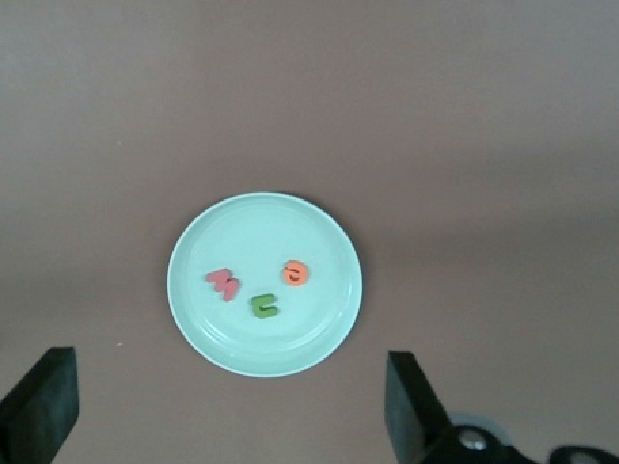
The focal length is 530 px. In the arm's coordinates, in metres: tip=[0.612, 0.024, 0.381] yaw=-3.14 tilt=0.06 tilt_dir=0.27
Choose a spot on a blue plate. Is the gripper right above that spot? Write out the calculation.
Blue plate: at (259, 324)
Spot straight below the gripper: (278, 180)
Offset right in the image ≈ -0.020 m
Offset up in the image ≈ -0.156 m
Image right, in the arm's axes = (cos(yaw), sin(yaw)) = (cos(-3.14), sin(-3.14)) = (-1.000, -0.002)
Image up, in the arm's axes = (-sin(yaw), cos(yaw)) = (0.002, -1.000)
Move = offset right × image right + offset up × image up = -0.020 × (-1.000, -0.002) + (-0.156) × (0.002, -1.000) = (0.020, 0.156) m
Target = tip + move = (0.612, 0.024) + (0.020, 0.156) = (0.632, 0.180) m
Distance to move = √(0.020² + 0.156²) = 0.157 m
Lined up (within 0.02 m)? 0.157 ≥ 0.02, so no
